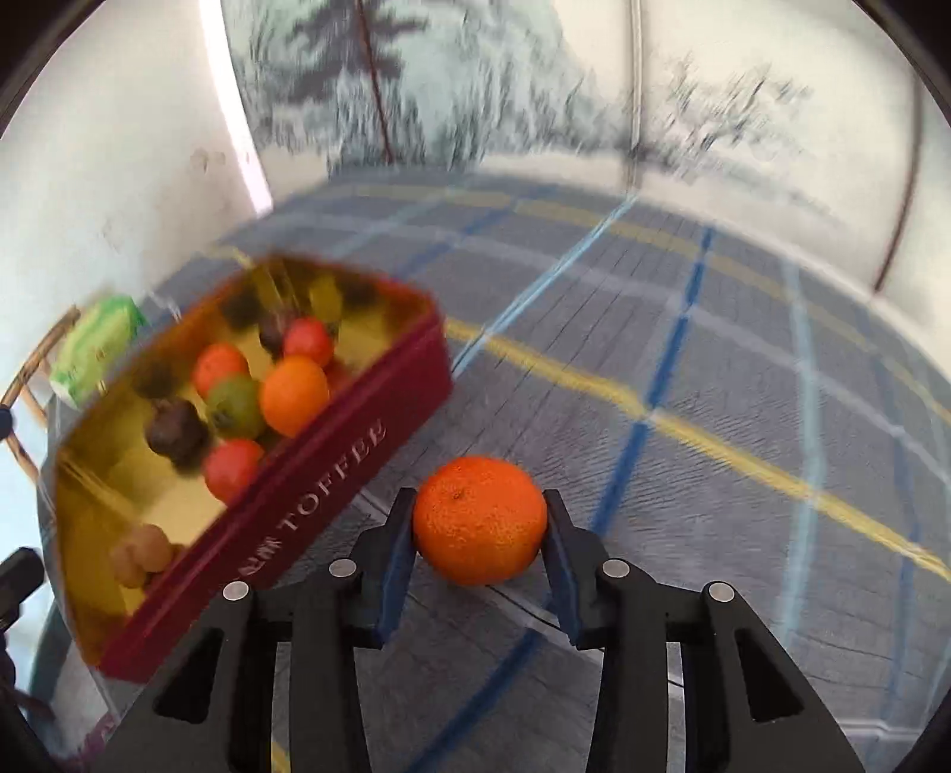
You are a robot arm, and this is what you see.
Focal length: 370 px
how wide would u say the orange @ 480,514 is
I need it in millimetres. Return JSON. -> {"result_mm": 38}
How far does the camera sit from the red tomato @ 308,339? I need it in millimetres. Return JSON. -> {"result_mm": 187}
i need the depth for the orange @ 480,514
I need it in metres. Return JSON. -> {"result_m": 0.095}
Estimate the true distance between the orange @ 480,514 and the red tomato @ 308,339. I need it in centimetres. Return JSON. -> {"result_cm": 14.8}
